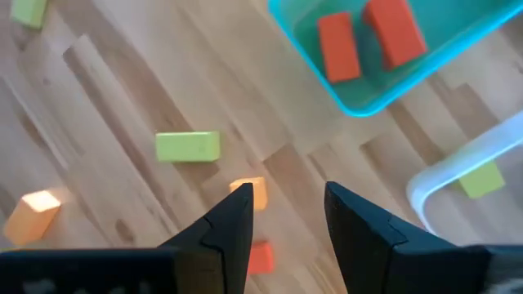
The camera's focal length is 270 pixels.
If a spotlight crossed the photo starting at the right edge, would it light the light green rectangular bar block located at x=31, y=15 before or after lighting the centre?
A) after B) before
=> A
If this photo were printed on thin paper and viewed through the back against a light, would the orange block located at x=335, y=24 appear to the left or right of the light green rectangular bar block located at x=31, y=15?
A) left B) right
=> A
